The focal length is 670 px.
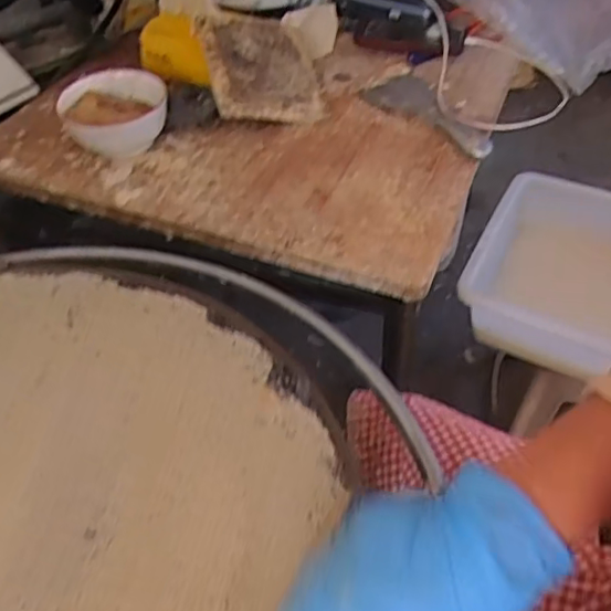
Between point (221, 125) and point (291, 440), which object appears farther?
point (221, 125)

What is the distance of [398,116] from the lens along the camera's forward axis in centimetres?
83.7

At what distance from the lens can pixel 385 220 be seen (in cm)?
70.8

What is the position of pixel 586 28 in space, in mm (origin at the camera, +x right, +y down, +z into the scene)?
(414, -410, 926)

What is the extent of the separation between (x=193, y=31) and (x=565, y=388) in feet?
2.24

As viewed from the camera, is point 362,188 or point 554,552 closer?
point 554,552

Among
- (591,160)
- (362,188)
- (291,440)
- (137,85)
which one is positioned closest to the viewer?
(291,440)

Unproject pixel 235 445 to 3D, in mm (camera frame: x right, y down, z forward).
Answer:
(-51, 105, 526)

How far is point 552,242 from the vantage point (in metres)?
0.91

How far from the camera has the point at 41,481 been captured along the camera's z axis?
1.697 feet

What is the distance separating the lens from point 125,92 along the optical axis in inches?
33.11

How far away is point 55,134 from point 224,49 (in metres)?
0.23

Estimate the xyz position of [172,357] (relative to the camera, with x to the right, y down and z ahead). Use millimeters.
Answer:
(-109, 42, 584)

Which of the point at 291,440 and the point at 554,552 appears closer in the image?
the point at 554,552

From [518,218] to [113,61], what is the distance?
0.61 m

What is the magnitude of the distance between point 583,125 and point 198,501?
4.982 feet

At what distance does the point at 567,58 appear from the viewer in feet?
3.10

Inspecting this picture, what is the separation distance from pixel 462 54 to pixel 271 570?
744mm

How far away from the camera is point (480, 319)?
32.59 inches

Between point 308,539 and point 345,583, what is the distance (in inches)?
6.22

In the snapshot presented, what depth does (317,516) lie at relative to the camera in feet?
1.59

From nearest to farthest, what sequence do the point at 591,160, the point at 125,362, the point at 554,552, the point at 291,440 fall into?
the point at 554,552, the point at 291,440, the point at 125,362, the point at 591,160

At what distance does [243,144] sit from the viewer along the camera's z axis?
816 mm
